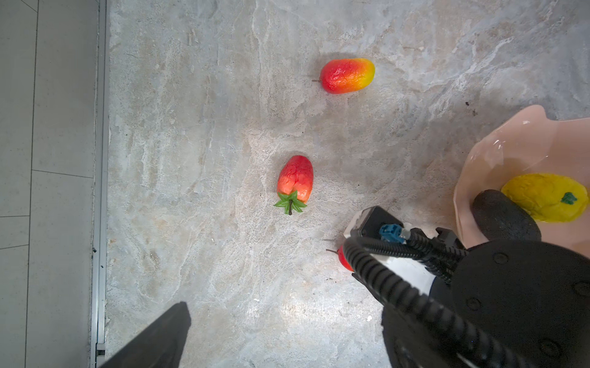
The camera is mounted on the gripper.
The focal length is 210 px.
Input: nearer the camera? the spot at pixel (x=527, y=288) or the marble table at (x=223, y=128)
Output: From the camera's viewpoint, the closer of the spot at pixel (x=527, y=288) and the marble table at (x=223, y=128) is the spot at pixel (x=527, y=288).
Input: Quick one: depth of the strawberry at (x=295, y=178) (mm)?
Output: In camera coordinates, the strawberry at (x=295, y=178) has a depth of 289 millimetres.
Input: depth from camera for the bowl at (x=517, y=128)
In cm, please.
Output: The bowl at (x=517, y=128) has a depth from the camera of 30.7 centimetres.
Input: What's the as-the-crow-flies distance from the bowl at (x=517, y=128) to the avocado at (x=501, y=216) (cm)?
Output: Going straight from the bowl at (x=517, y=128) to the avocado at (x=501, y=216) covers 13.0 centimetres.
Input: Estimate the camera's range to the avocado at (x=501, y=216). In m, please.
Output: The distance between the lens and the avocado at (x=501, y=216) is 0.289 metres.
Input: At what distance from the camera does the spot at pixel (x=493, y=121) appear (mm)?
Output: Seen from the camera, the spot at pixel (x=493, y=121) lies at a depth of 331 millimetres.
